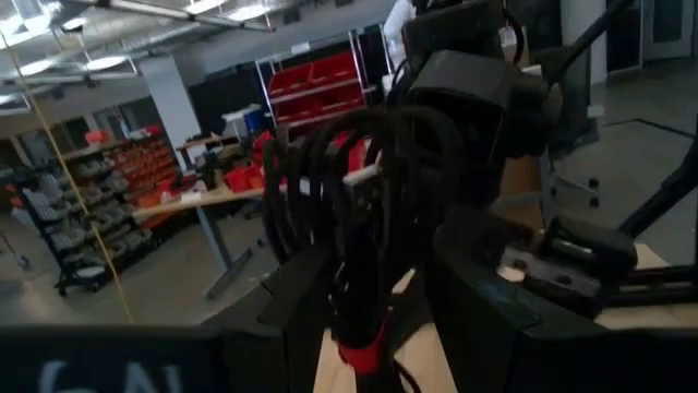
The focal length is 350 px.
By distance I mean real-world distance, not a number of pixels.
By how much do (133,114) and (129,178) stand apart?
1342 millimetres

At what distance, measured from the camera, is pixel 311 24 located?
5090 millimetres

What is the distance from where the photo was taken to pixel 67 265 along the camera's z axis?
3.635 meters

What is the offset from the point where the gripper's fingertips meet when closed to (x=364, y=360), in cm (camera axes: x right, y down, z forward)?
(-0.6, 3.6, 1.1)

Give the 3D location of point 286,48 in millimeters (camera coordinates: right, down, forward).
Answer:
(-947, -2191, 5092)

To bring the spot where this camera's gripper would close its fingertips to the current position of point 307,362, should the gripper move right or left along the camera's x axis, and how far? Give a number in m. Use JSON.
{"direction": "left", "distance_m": 0.020}

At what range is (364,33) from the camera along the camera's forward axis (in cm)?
477.3

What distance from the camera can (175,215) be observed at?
486.0cm

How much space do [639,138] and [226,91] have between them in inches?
205.70

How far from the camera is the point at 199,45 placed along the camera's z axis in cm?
522.3

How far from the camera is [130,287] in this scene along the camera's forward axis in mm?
3481

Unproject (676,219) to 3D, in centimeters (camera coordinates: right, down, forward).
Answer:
(210.7, 12.8, 226.5)

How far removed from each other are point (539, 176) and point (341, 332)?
2.327 m

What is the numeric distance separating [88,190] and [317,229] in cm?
475.0

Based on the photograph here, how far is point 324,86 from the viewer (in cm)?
451.4

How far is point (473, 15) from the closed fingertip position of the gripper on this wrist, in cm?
17.4

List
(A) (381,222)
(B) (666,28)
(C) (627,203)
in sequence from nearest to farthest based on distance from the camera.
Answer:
(A) (381,222) < (C) (627,203) < (B) (666,28)

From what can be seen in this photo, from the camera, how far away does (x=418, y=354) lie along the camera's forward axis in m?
0.601

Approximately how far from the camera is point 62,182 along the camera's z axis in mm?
3548

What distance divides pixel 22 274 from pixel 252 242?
3209mm

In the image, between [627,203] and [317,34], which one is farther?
[317,34]

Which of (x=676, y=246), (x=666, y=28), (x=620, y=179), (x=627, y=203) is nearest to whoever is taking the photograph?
(x=676, y=246)

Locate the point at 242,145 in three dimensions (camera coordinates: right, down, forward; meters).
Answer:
(-0.899, -0.448, 2.910)

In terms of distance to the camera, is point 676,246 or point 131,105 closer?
point 676,246

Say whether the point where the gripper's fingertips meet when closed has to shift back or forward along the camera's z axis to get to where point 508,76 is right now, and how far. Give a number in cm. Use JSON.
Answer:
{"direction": "forward", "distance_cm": 6.5}

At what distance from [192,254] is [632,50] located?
676.8 cm
